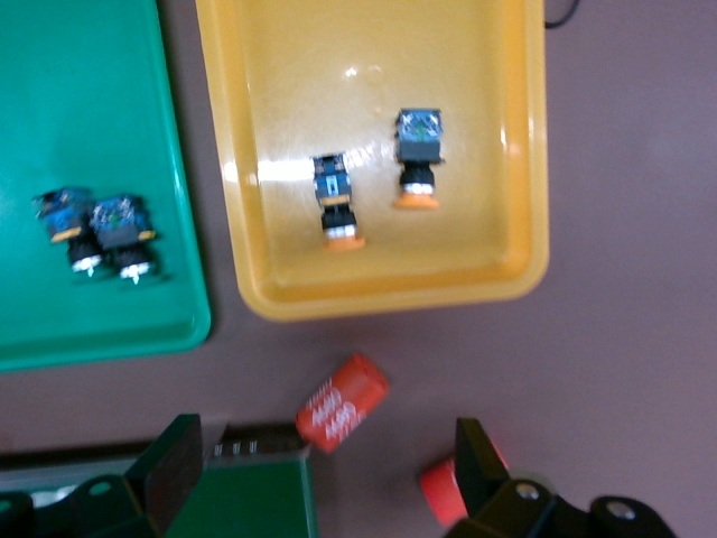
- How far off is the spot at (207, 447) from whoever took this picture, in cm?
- 38 centimeters
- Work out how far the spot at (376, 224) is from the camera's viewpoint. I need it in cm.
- 39 centimeters
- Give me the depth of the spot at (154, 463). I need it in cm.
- 12 centimeters
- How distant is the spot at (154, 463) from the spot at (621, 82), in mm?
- 437 millimeters
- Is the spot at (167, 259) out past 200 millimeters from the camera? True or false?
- true
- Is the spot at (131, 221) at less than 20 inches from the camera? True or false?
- true
